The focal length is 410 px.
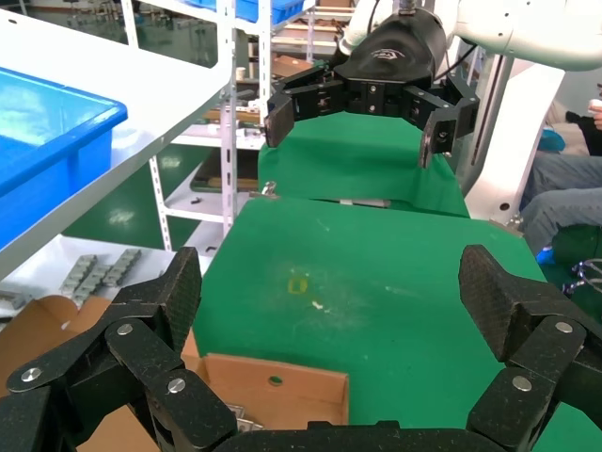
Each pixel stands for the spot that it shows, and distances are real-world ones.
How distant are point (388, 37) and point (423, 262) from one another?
50.5 cm

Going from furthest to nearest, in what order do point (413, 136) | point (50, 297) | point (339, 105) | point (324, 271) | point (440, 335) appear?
point (413, 136)
point (324, 271)
point (440, 335)
point (50, 297)
point (339, 105)

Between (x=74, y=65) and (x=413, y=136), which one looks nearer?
(x=74, y=65)

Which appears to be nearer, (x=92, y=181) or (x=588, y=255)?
(x=92, y=181)

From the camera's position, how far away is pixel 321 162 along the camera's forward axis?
1.385 meters

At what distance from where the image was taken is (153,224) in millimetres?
2178

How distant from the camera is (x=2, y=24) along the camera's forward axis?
0.684 m

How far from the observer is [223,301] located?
2.139 feet

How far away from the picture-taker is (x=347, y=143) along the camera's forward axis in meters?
1.337

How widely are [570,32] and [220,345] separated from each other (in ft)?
2.044

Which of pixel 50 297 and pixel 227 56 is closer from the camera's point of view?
pixel 50 297

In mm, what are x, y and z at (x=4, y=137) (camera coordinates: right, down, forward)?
(-311, -93, 427)

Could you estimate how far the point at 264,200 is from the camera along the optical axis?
0.932 m

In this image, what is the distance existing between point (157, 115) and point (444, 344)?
0.525 meters

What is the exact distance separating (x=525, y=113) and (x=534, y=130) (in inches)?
3.47

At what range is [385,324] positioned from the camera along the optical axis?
0.633m

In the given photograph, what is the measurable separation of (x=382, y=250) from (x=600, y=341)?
0.695 meters

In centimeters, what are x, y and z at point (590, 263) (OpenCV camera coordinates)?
(145.4, 18.8, 203.8)

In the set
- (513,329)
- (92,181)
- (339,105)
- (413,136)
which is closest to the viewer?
(513,329)

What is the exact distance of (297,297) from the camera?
2.206 feet

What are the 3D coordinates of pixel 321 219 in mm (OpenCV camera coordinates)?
(43, -13, 872)

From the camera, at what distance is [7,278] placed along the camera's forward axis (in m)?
0.831

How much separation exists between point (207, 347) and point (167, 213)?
1.276m
